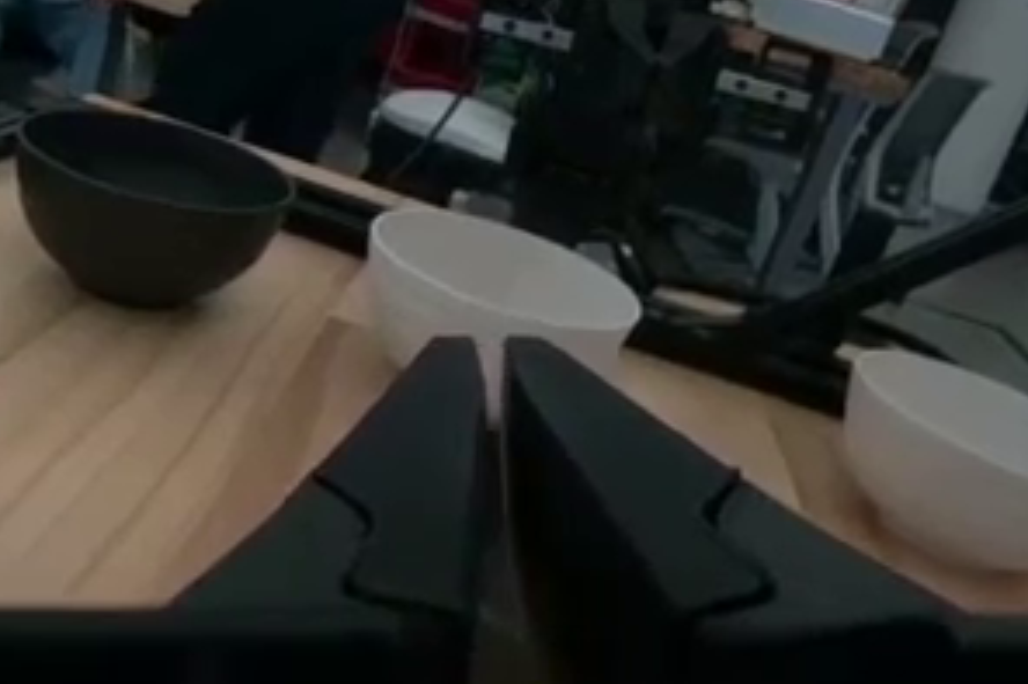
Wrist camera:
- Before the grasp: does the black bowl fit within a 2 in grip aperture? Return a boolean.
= False
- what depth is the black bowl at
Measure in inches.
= 21.9
